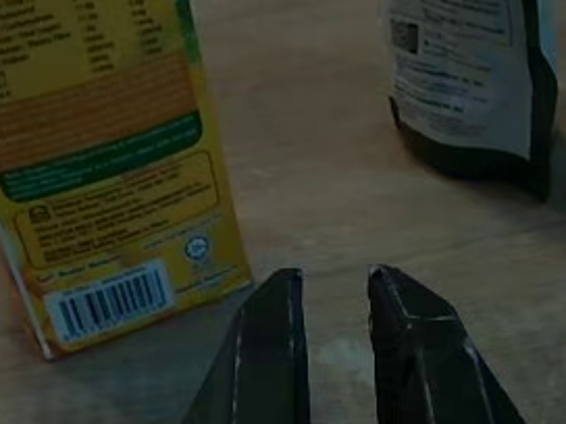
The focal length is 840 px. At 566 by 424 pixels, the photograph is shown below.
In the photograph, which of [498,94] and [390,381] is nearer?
[390,381]

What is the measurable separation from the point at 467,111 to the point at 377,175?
0.04m

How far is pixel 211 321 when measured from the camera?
0.25 m

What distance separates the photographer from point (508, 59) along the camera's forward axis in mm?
263

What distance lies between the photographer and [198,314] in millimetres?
254

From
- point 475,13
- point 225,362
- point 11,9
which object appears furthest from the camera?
point 475,13

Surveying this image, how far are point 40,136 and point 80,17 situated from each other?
0.106ft

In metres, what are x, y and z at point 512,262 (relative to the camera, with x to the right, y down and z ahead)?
(0.069, 0.015, 0.252)

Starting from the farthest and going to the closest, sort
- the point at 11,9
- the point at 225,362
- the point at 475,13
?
1. the point at 475,13
2. the point at 11,9
3. the point at 225,362

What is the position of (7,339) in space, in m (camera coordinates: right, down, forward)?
(-0.084, 0.039, 0.258)

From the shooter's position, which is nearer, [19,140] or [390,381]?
[390,381]

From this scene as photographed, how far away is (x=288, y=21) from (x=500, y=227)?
232 millimetres

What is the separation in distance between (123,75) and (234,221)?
2.24 inches

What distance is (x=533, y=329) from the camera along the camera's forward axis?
227 millimetres

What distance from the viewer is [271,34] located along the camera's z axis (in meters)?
0.45

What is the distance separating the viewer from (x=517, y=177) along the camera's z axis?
0.943 ft

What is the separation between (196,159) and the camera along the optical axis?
236mm

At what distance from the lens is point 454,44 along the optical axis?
0.915ft

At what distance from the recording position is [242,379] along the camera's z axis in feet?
0.27

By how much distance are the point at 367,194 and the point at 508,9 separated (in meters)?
0.08

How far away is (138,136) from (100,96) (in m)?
0.01

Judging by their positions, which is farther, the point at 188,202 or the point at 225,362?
the point at 188,202

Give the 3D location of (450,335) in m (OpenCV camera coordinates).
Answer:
(0.017, 0.013, 0.087)
